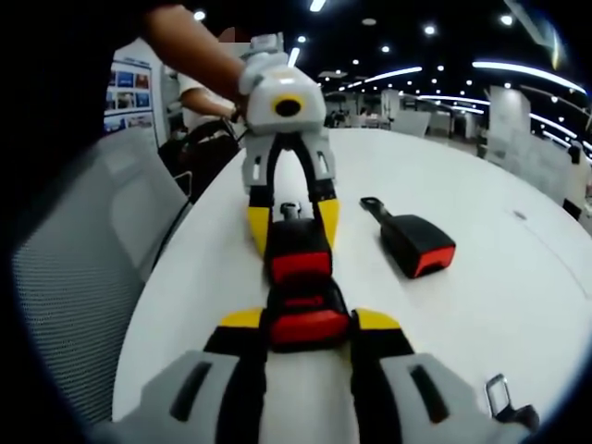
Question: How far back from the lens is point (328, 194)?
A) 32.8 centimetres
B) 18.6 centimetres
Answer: B)

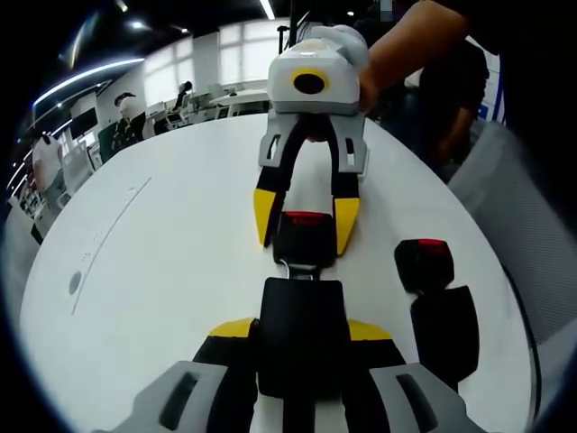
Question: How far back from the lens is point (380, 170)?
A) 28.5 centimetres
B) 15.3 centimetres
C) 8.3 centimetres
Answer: A)

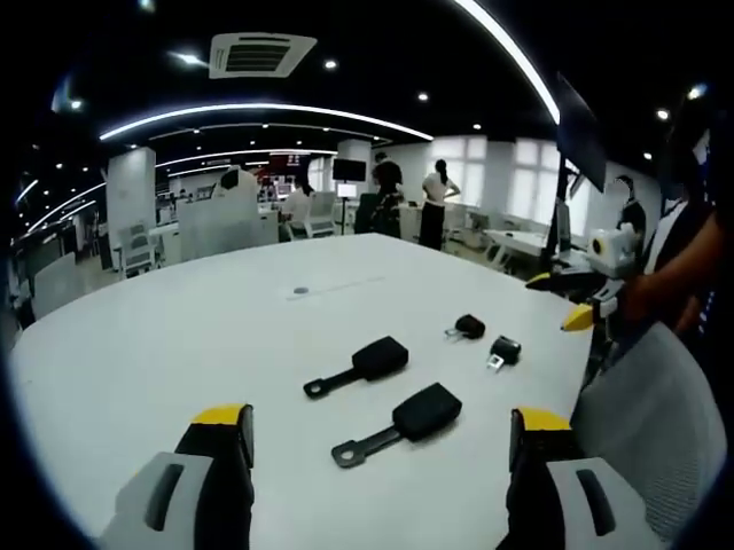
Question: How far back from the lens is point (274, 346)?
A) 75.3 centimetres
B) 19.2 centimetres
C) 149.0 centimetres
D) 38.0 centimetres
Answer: D)

